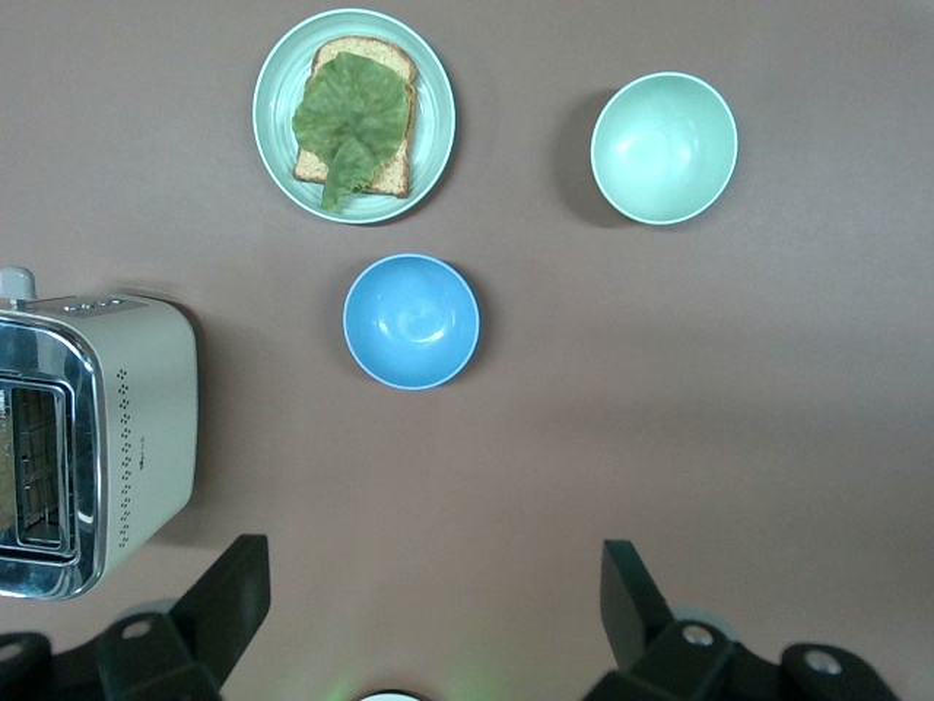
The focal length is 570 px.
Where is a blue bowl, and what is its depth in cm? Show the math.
Pixel: (412, 320)
Edge pixels: (343, 322), (479, 322)
Span in pixels = 479 − 343 = 136 px
Real span ≈ 13.7 cm
Depth = focal length × real span ÷ span in pixels = 570 × 13.7 ÷ 136 = 57.4 cm
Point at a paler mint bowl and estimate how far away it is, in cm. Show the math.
Pixel: (666, 148)
Edge pixels: (664, 72), (664, 225)
Span in pixels = 225 − 72 = 153 px
Real span ≈ 13.7 cm
Depth = focal length × real span ÷ span in pixels = 570 × 13.7 ÷ 153 = 51.0 cm
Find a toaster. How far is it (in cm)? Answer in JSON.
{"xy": [95, 437], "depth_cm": 45.9}
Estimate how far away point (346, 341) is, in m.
0.565
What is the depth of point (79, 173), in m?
0.591
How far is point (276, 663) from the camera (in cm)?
69.9
